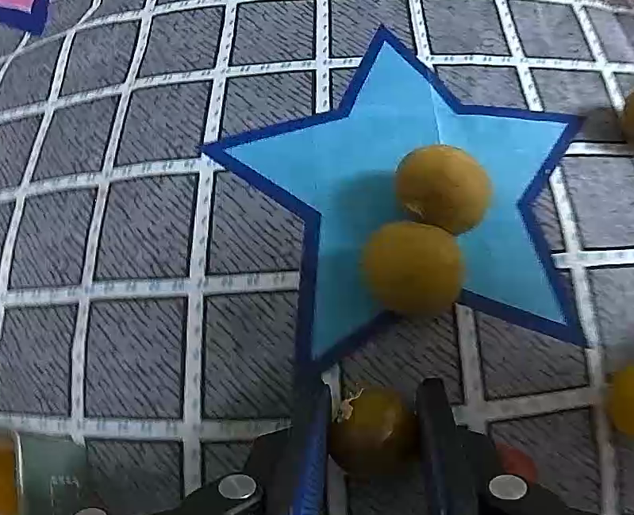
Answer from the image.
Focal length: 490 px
> If you measured straight from point 117,311 to the brown fruit @ 373,431 with a ruler, what would you get?
8.6 cm
> I want to know how far point 135,101 is from the camera.
17.5 cm
> depth of point 609,87
16.3 cm
> Report the depth value at the brown fruit @ 373,431.
10.5 cm
> Say the depth of point 479,9.
18.3 cm
> Of the two, point 600,16 and point 117,311, which is closest to the camera?
point 117,311
> Tell me if point 393,478 is nearer to the camera than 25 cm. (Y/N)
Y
> Can you measure point 479,9 to point 135,101?
14.7 cm
